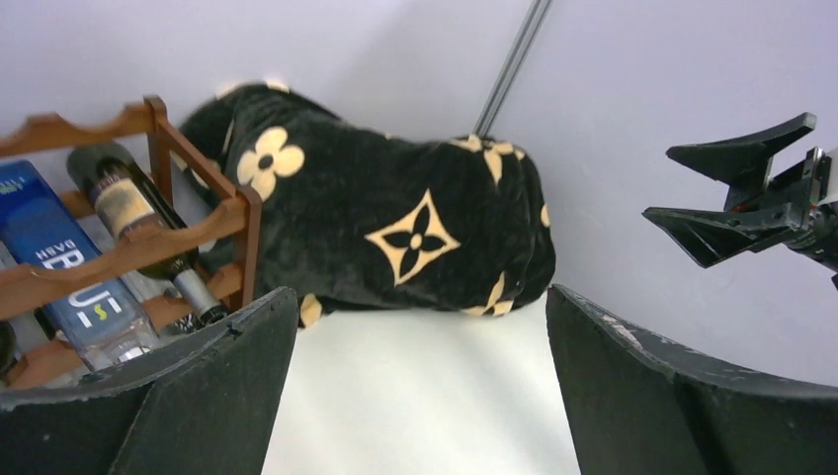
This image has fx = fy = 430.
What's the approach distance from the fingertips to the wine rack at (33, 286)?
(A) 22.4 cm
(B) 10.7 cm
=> B
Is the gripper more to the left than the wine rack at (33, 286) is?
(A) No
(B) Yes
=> A
